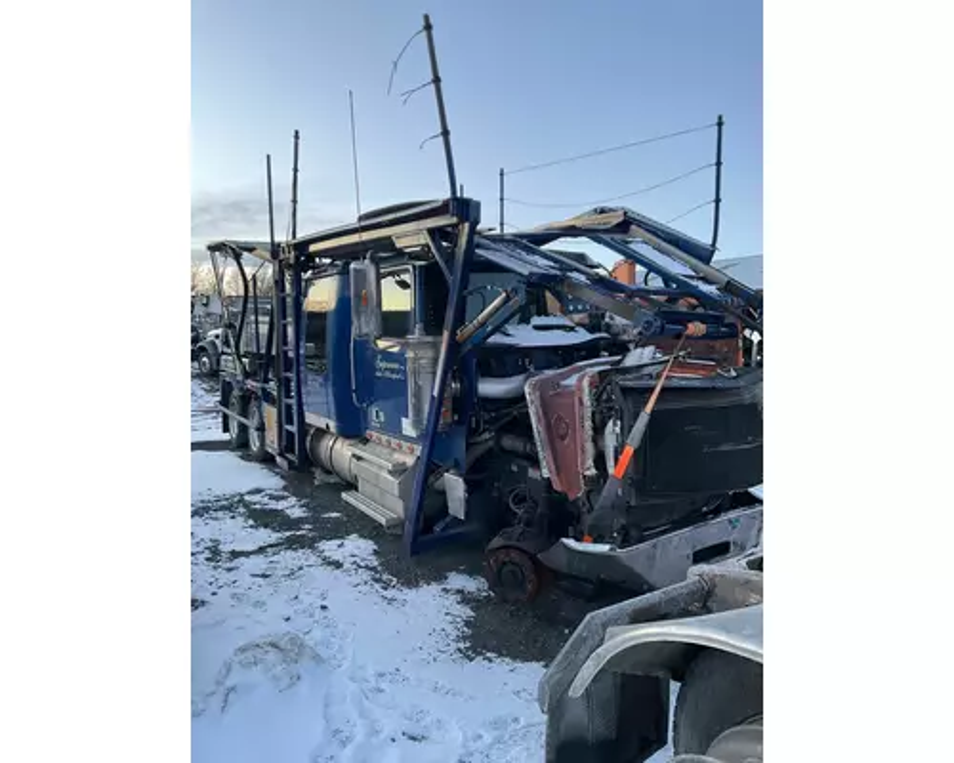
Q1. How far is the fender at [674, 645] from me, looking through this camera in cm? No need to be exact.
A1. 459 cm.

